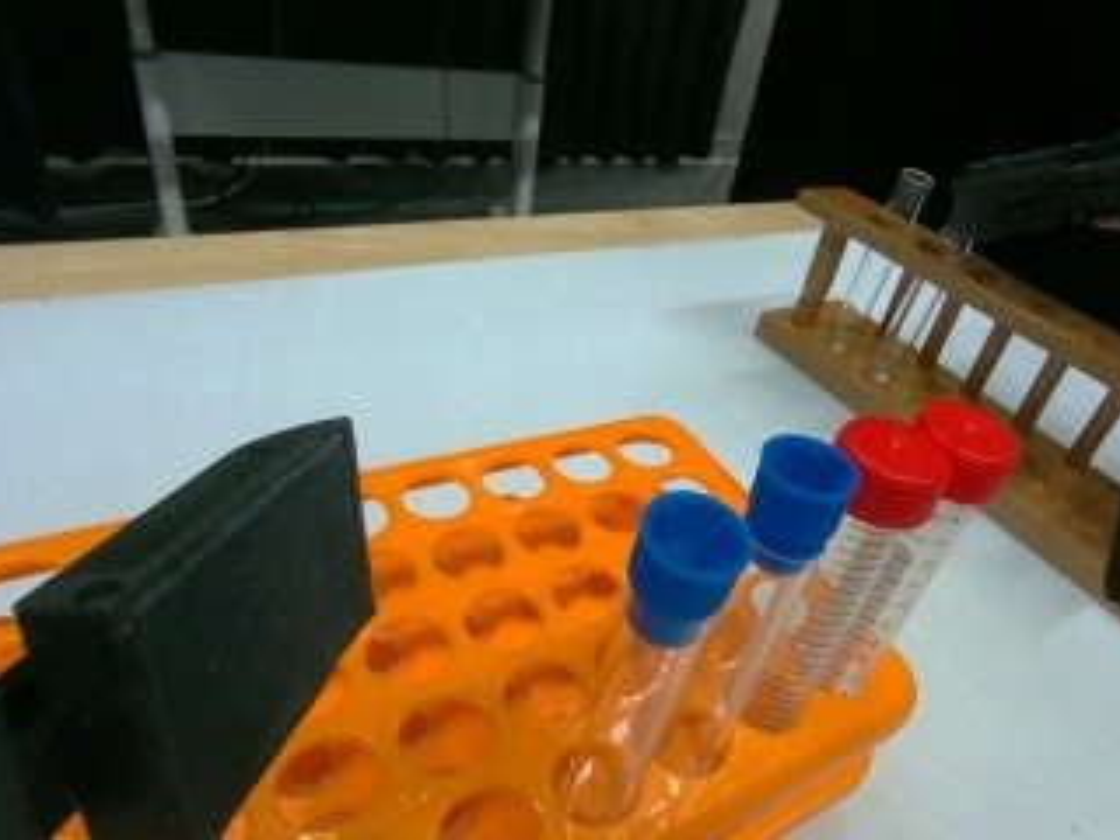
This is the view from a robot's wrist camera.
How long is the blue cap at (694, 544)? 21 mm, roughly.
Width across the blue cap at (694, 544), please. Maybe 14 mm.
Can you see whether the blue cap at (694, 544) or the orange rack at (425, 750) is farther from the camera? the orange rack
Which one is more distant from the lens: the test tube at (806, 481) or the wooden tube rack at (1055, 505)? The wooden tube rack.
